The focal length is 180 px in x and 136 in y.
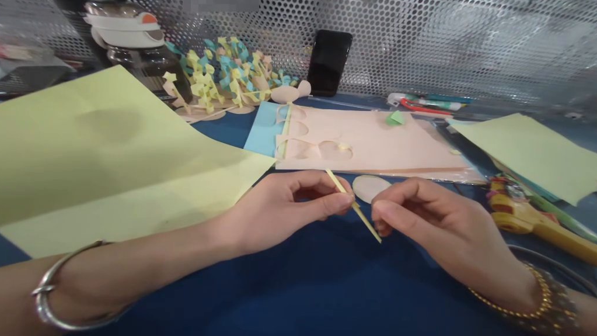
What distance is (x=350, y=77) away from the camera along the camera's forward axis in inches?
16.21

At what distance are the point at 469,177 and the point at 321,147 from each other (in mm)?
230

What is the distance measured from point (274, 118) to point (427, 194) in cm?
27.9

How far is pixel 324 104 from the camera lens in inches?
15.96

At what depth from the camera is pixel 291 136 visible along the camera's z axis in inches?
11.85

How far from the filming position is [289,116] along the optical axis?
342 mm

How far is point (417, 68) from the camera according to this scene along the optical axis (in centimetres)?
39.5

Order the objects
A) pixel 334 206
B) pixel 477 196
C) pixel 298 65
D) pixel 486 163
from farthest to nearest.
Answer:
pixel 298 65
pixel 486 163
pixel 477 196
pixel 334 206

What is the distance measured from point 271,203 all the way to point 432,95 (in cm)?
53.0

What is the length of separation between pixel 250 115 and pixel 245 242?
297 millimetres

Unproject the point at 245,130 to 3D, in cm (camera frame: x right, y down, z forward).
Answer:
(-9.1, -8.6, 30.6)

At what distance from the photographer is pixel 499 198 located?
241 mm

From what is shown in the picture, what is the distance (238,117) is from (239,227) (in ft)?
0.901

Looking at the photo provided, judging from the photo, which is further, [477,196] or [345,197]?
[477,196]

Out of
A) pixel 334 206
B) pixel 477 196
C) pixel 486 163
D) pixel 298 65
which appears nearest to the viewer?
pixel 334 206

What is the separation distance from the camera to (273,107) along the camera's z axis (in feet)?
1.150

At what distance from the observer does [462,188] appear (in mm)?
269

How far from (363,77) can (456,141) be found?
276 mm

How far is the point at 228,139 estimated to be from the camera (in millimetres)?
282

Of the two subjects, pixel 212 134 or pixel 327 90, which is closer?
pixel 212 134

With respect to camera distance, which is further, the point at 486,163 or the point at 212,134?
the point at 486,163

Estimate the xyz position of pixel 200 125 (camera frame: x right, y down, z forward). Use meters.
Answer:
(-0.166, -0.095, 0.301)

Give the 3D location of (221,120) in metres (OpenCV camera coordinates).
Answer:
(-0.138, -0.113, 0.319)
